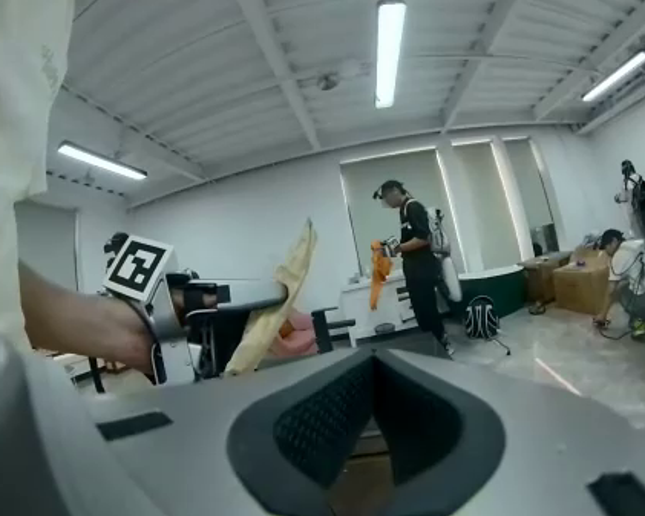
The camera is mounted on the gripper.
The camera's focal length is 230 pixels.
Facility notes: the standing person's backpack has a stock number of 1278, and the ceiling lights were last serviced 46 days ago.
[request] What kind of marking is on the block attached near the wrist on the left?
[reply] It has a black-and-white square marker pattern, like a blocky code.
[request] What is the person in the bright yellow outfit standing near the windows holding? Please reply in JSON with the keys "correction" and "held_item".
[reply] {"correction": "The person standing near the windows is dressed in black, not bright yellow.", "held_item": "an orange cloth-like item"}
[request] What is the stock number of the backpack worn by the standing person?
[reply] It's 1278.
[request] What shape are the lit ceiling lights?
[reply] They are long, narrow rectangular strips.
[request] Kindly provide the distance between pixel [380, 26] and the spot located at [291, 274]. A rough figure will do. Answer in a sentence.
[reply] A straight line from pixel [380, 26] to the spot located at [291, 274] would be 6 ft long.
